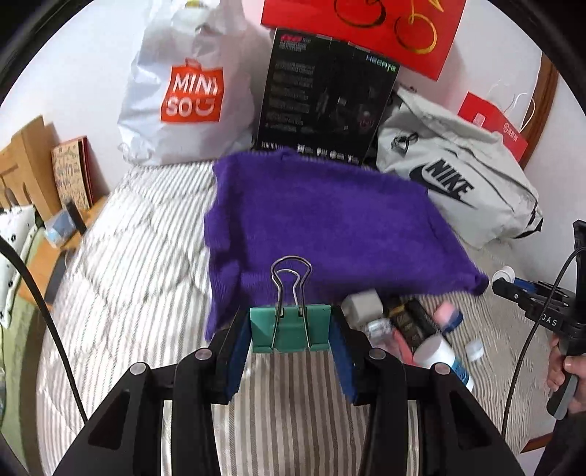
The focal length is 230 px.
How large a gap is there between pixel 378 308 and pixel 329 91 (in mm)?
334

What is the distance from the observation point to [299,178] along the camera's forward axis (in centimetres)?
32.7

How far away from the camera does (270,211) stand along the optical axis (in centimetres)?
28.0

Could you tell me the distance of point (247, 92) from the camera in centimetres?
27.8

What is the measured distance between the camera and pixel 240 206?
0.27 m

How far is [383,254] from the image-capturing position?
0.27 meters

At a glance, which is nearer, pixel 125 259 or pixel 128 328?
pixel 128 328

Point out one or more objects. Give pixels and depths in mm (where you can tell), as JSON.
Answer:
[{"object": "grey Nike bag", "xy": [455, 182], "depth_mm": 303}, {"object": "small white cap", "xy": [474, 349]}, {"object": "red bag", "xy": [363, 29]}, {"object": "clear pill bottle", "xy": [378, 327]}, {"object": "white Miniso bag", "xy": [186, 95], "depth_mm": 223}, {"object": "black box", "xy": [326, 99], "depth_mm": 307}]

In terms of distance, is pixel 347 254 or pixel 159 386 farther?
pixel 347 254

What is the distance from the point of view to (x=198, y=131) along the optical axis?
276mm

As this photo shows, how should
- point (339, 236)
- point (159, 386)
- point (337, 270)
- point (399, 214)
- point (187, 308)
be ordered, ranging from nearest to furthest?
point (159, 386), point (187, 308), point (337, 270), point (339, 236), point (399, 214)

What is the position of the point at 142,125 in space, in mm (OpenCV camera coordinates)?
(-232, -202, 256)

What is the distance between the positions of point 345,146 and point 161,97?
12.92 inches

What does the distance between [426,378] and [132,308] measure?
0.23 metres

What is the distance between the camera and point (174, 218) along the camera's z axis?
0.26 metres

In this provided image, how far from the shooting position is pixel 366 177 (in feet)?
1.11

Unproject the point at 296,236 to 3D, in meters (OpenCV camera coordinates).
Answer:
(0.008, -0.020, 0.261)

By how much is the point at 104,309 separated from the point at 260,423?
7.25 inches
